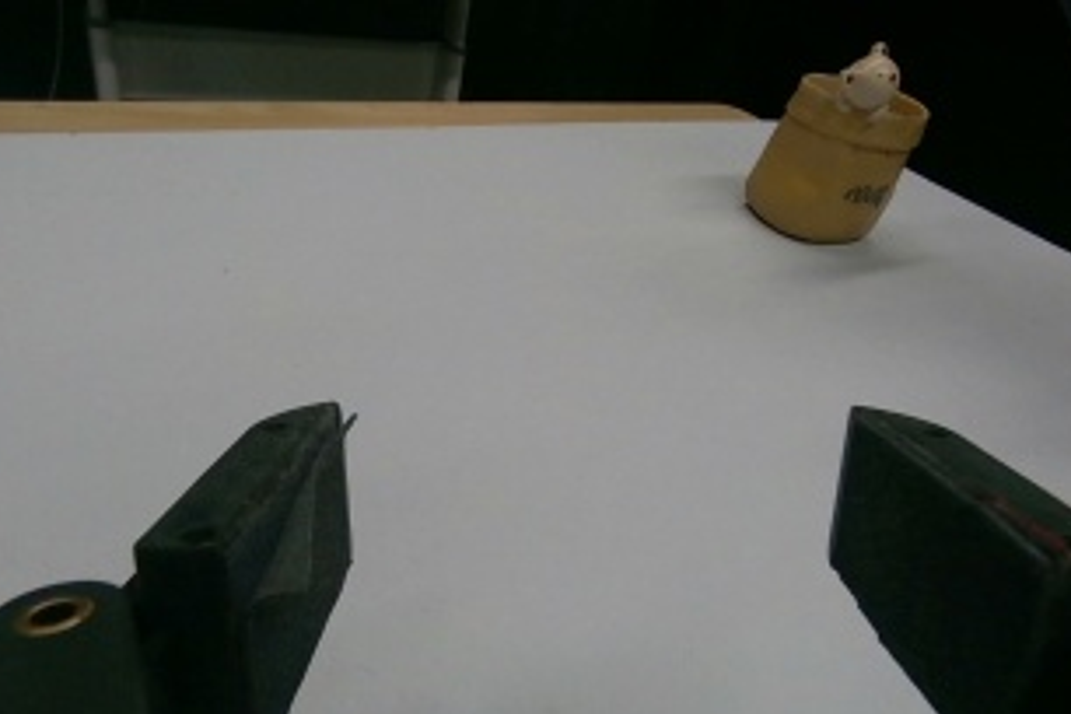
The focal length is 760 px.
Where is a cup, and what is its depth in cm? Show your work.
Location: (834, 159)
Opposite edges: (777, 130), (890, 187)
Size in the image = sqrt((890 - 777)^2 + (187 - 130)^2) = 127 px
Real size: about 7.3 cm
Depth = focal length * real size / size in the image = 760 * 7.3 / 127 = 43.7 cm
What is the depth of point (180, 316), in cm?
28.1
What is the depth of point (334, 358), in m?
0.280
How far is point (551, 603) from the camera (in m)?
0.214
